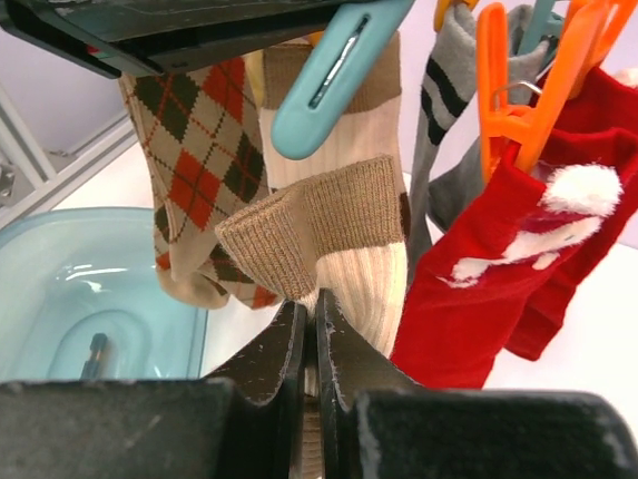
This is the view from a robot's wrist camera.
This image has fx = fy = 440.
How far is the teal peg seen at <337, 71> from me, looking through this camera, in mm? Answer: 116 mm
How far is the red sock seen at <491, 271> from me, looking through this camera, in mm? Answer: 179 mm
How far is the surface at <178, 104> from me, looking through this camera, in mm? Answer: 220 mm
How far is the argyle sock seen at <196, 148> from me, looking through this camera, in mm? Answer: 238 mm
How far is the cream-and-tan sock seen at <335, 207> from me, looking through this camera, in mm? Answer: 141 mm
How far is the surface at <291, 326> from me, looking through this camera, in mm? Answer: 105 mm
